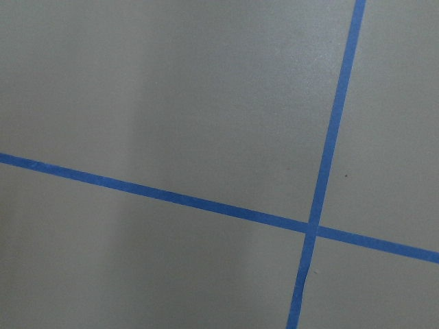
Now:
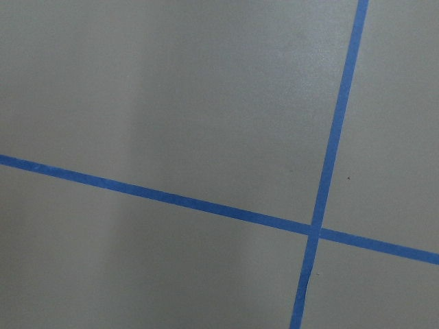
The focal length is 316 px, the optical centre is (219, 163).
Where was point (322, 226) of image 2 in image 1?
[320, 224]
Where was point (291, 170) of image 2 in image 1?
[288, 167]
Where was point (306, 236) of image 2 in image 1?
[303, 234]
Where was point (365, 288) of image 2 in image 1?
[363, 286]
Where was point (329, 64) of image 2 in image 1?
[327, 61]
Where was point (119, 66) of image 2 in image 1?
[116, 63]
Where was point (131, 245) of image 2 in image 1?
[128, 243]
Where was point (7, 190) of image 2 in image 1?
[4, 188]
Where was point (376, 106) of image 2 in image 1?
[374, 103]
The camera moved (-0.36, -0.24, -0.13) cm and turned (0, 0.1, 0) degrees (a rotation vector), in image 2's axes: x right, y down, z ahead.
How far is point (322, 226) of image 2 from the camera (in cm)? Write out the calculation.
Same point in image 1: (320, 224)
Lens distortion: small
Without the rotation = (320, 224) rotated by (0, -0.1, 0) degrees = (319, 224)
Shift in x = 319 − 322 = -3 px, too small to triangulate
Depth ≈ 30.6 cm
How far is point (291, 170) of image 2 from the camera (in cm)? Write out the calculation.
Same point in image 1: (288, 167)
Lens distortion: small
Without the rotation = (288, 167) rotated by (0, -0.1, 0) degrees = (287, 167)
Shift in x = 287 − 291 = -4 px, too small to triangulate
Depth ≈ 31.1 cm
